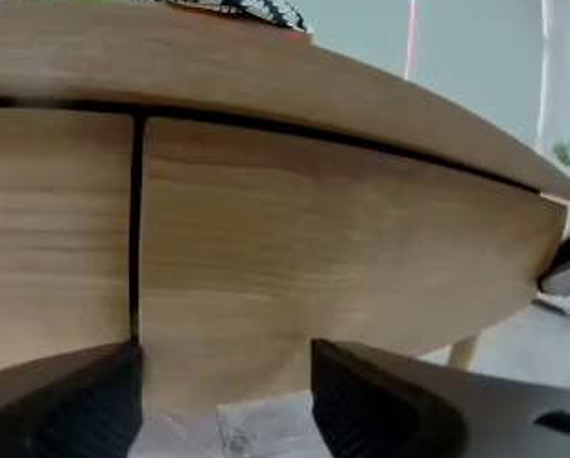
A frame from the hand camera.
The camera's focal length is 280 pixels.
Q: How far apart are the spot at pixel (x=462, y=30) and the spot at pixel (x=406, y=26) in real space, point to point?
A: 47 cm
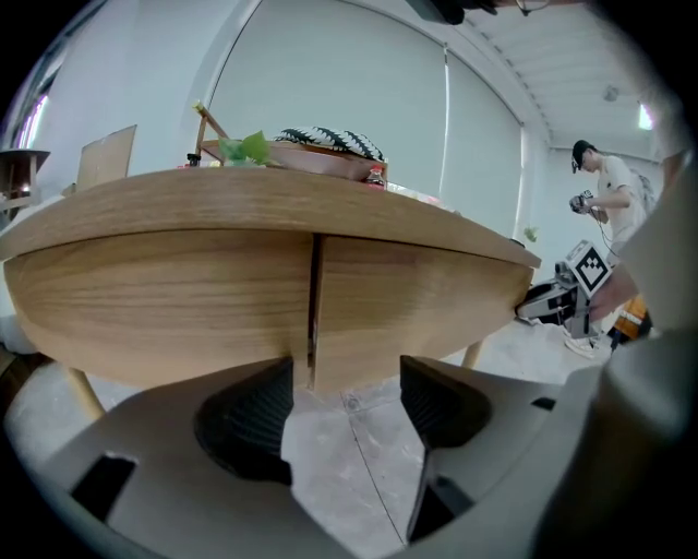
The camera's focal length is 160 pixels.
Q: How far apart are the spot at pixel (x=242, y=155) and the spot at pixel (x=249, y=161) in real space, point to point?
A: 2 cm
